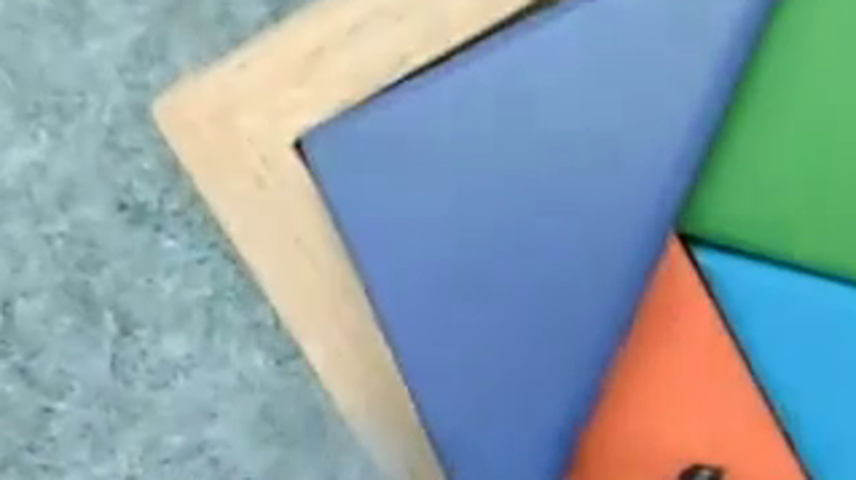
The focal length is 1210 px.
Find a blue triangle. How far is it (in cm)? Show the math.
Position in the image: (503, 191)
Opposite edges: (362, 107), (663, 241)
Size in pixels = sqrt((663 - 362)^2 + (241 - 107)^2) = 329 px
Real size ≈ 3.0 cm
Distance from the camera = focal length * real size / size in pixels = 1210 * 3.0 / 329 = 11.0 cm
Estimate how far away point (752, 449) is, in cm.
12.0
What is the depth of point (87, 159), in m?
0.12
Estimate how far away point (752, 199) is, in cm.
11.1
